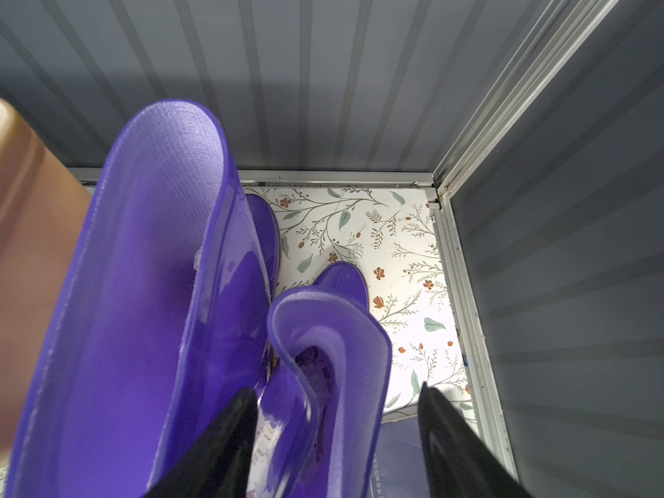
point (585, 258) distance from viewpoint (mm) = 269
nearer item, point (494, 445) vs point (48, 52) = point (48, 52)
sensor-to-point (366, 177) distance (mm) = 469
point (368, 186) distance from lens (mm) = 460
